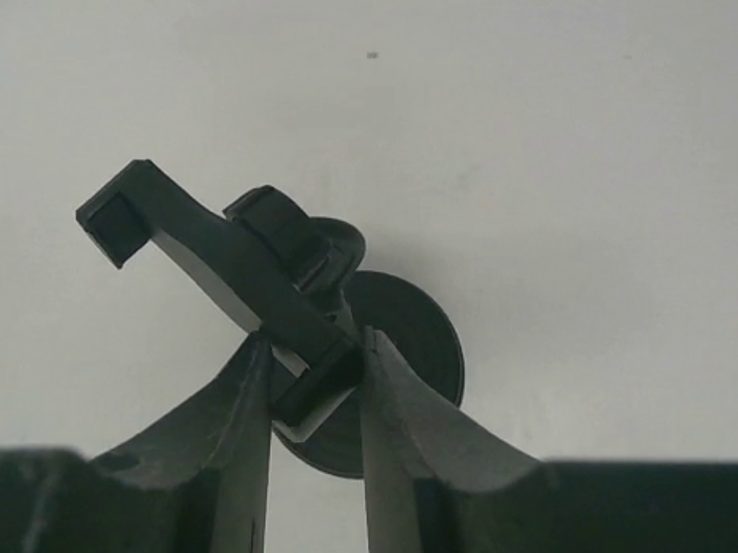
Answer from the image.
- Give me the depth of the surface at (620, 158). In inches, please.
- Approximately 15.2 inches.
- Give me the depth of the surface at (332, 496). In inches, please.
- Approximately 14.2 inches.
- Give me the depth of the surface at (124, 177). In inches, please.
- Approximately 5.6 inches.
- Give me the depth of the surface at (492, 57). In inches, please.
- Approximately 15.9 inches.
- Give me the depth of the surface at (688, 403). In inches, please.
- Approximately 14.1 inches.
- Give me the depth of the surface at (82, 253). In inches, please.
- Approximately 15.7 inches.
